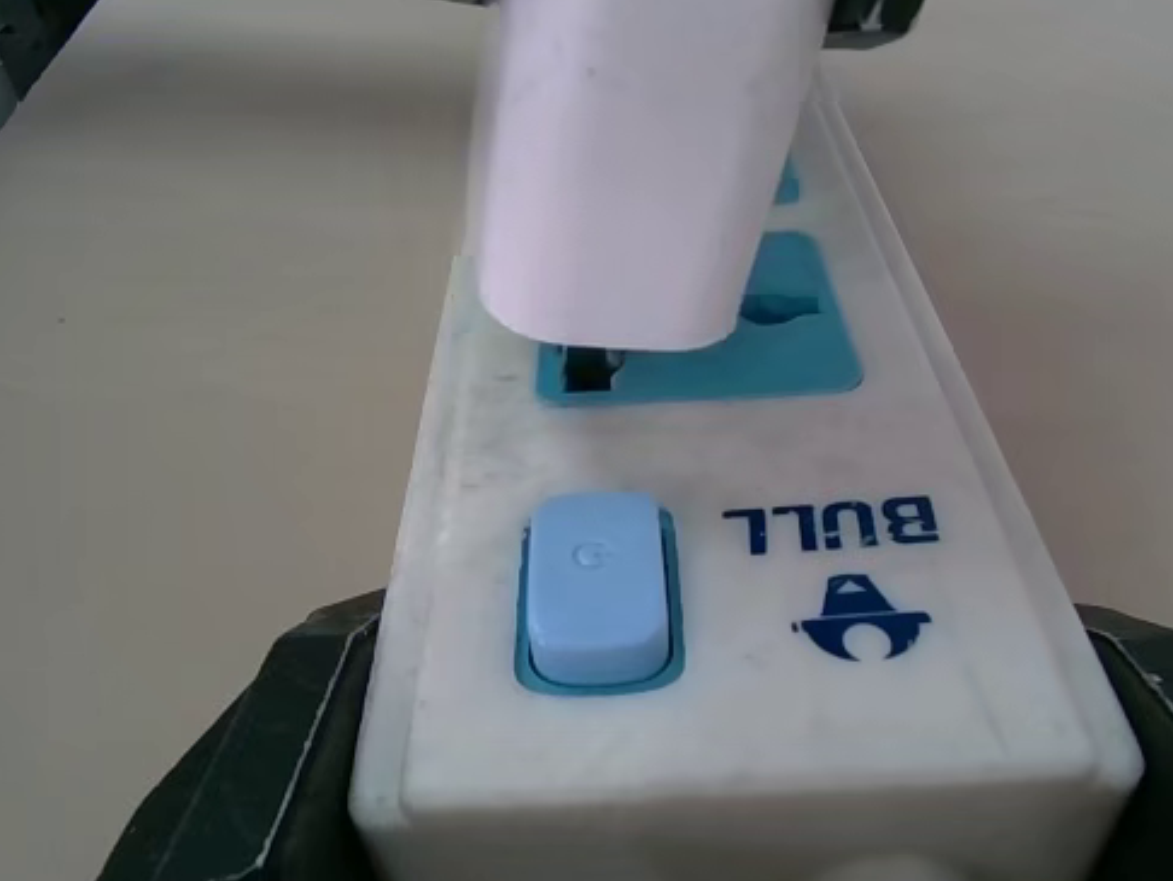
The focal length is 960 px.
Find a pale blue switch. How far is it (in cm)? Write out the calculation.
Location: (599, 616)
Opposite edges: (527, 590), (667, 590)
Apparent size = 667 - 527 = 140 px
Physical size ~ 1.1 cm
Depth = focal length * physical size / apparent size = 960 * 1.1 / 140 = 7.5 cm
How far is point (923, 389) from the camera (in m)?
0.09
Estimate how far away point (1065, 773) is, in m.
0.06
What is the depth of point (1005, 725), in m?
0.07
